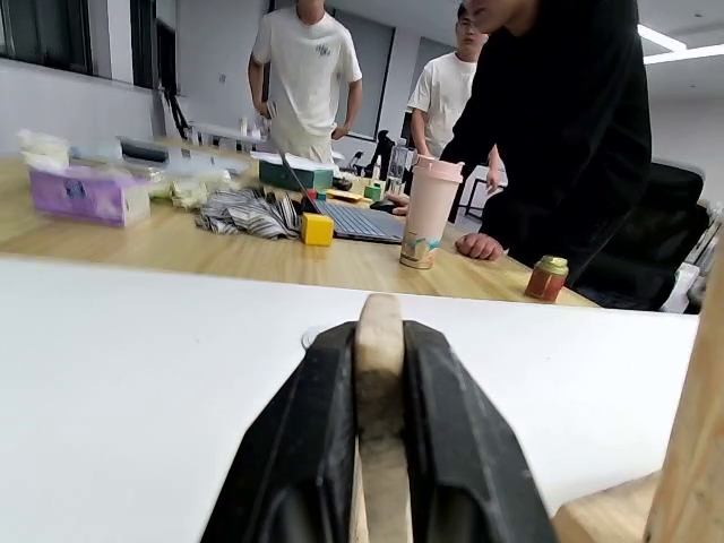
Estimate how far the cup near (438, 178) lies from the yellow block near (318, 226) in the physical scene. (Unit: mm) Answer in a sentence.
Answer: The distance of the yellow block near (318, 226) from the cup near (438, 178) is about 203 mm.
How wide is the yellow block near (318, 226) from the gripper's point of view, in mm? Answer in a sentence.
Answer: The width across the yellow block near (318, 226) works out to 50 mm.
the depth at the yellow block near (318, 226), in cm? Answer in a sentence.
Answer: The estimated depth of the yellow block near (318, 226) from the camera is 55.3 cm.
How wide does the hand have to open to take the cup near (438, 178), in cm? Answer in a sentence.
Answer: Side to side, the width of the cup near (438, 178) is about 6.5 cm.
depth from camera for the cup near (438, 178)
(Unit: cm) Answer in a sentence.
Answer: The distance between the lens and the cup near (438, 178) is 52.8 cm.
